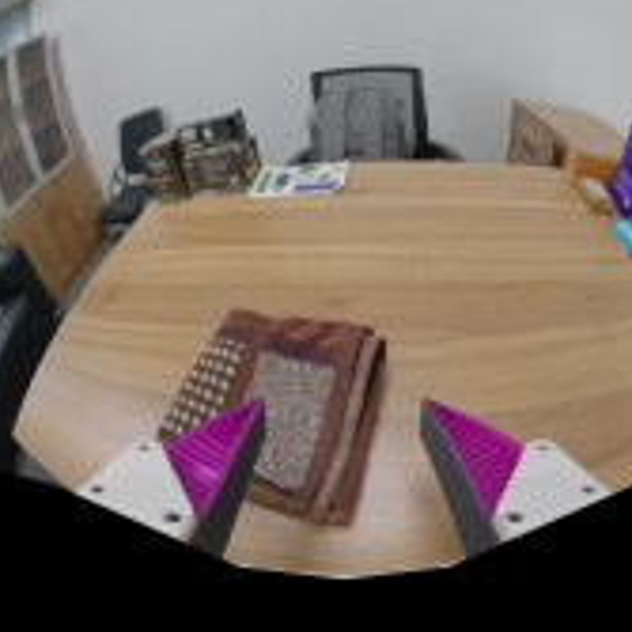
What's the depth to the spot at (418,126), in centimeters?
Maybe 99.3 cm.
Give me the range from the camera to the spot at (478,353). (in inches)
Approximately 12.7 in.
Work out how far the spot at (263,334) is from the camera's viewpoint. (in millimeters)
It's roughly 323 mm from the lens.
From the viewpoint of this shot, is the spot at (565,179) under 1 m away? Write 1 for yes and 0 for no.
1
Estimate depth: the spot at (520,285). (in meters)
Maybe 0.369 m.
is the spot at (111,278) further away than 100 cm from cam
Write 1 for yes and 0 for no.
0
